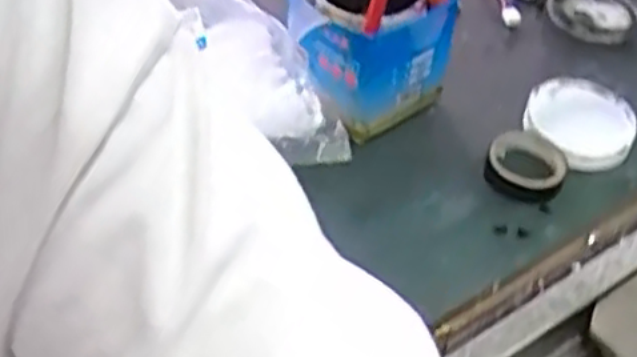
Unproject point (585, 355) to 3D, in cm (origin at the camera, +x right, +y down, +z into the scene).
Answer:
(18.6, 12.3, 59.3)

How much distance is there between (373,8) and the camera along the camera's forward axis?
1.914 ft

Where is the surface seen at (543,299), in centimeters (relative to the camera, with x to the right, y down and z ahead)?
(14.9, 8.0, 56.4)

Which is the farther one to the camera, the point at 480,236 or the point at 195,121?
the point at 480,236

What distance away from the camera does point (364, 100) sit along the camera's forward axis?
0.619 metres

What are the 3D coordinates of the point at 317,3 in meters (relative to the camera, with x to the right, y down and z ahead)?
(0.000, -0.123, 0.606)

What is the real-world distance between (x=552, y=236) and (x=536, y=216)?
0.060ft

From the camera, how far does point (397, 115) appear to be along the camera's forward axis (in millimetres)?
659

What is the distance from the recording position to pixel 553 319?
55.4 cm

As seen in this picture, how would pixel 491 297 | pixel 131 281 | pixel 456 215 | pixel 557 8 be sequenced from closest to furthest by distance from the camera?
pixel 131 281, pixel 491 297, pixel 456 215, pixel 557 8

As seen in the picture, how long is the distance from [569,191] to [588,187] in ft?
0.067

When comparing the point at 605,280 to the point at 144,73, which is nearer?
the point at 144,73

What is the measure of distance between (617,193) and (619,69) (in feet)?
0.457

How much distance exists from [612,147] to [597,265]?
102mm

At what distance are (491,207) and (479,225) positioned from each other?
0.057ft

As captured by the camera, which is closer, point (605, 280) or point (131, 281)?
point (131, 281)

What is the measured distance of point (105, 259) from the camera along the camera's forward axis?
221 millimetres

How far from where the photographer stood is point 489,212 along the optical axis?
0.613 m

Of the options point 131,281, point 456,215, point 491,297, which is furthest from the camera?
point 456,215

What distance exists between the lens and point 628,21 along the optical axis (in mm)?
757

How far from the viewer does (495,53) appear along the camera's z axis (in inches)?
28.87

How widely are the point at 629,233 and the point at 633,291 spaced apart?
48 mm

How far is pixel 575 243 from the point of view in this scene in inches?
23.64
